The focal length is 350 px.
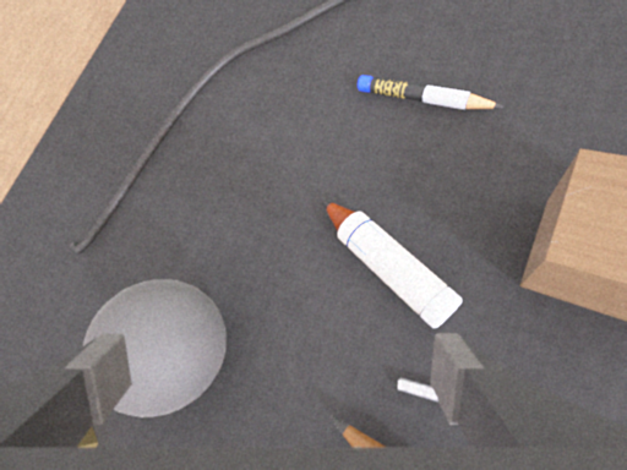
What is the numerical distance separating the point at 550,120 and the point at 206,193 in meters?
0.214

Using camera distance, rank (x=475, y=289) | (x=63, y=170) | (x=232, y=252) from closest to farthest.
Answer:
(x=475, y=289) → (x=232, y=252) → (x=63, y=170)

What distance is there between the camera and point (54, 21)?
2.071 m

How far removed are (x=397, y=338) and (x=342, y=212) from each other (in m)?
0.071

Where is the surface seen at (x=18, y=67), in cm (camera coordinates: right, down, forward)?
(-171.3, -97.2, 202.4)

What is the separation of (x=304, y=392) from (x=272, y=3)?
0.993 ft

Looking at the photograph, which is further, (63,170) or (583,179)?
(63,170)

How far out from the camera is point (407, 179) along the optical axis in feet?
0.659

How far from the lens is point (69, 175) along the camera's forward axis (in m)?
0.310

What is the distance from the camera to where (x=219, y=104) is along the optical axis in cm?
27.5

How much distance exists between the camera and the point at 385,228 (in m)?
0.195

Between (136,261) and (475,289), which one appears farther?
(136,261)

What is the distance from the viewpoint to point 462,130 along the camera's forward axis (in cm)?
19.9

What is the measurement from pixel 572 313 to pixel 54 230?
1.185 ft

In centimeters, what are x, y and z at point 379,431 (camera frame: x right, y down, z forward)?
(3.1, 9.2, 16.3)

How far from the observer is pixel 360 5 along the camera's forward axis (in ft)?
0.851

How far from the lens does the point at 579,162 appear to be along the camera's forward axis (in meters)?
0.130
